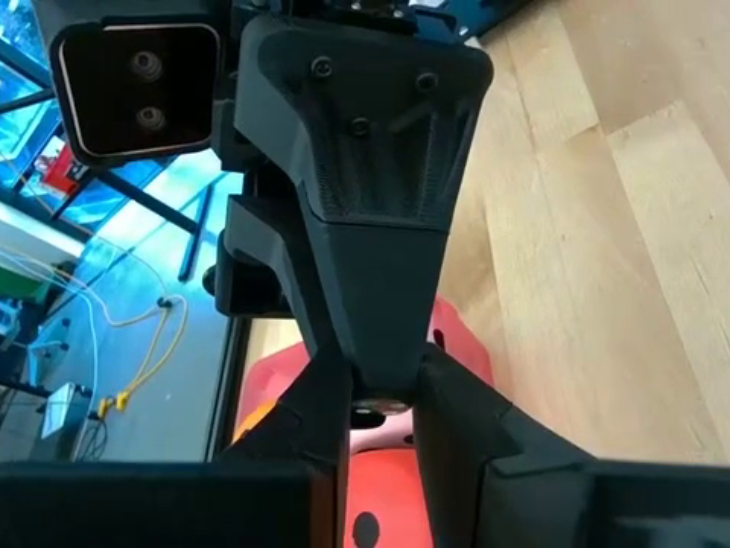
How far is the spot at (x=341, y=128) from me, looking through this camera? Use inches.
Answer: About 4.1 inches.
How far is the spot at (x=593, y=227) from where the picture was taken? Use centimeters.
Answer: Looks like 32.8 centimeters.
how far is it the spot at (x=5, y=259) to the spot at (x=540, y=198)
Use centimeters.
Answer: They're about 440.2 centimeters apart.
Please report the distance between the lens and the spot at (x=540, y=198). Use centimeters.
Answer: Its depth is about 36.3 centimeters.
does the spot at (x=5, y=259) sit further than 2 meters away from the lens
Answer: yes
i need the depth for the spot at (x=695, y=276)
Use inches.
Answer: Roughly 10.9 inches.
